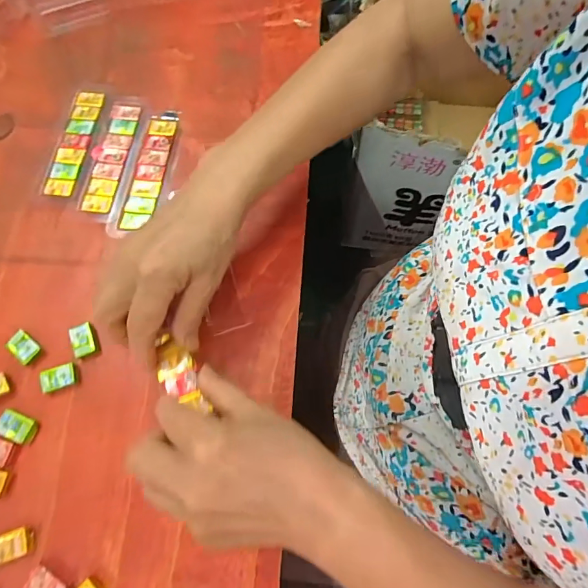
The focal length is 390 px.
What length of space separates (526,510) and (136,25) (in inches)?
21.41

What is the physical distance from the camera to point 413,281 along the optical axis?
36.5 cm

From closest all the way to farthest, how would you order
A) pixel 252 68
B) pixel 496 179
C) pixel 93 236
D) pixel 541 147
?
pixel 541 147, pixel 496 179, pixel 93 236, pixel 252 68

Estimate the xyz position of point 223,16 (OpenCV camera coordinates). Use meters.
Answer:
(-0.078, -0.308, 0.432)

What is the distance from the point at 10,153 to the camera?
1.228ft

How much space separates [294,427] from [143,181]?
25.9cm

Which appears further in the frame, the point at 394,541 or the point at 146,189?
the point at 146,189

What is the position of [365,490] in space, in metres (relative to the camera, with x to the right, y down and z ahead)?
(0.039, 0.108, 0.215)

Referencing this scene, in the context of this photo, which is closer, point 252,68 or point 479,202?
point 479,202

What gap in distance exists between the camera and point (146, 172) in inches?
14.13

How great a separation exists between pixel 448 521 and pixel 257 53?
0.473 metres

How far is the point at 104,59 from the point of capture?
1.350 feet

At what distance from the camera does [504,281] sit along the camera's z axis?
21.2cm

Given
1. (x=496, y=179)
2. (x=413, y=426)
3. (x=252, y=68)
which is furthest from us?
(x=252, y=68)

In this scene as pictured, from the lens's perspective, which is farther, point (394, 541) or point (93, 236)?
point (93, 236)

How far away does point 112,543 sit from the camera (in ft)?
0.899

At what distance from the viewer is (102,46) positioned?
415 mm

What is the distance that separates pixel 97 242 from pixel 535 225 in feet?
1.069

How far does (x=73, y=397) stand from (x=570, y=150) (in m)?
0.358

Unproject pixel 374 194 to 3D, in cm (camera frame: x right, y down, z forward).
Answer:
(11.5, -14.1, 55.6)

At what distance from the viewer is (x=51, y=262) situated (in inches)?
13.37

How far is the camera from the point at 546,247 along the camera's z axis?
0.190m

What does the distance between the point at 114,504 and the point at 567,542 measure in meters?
0.279
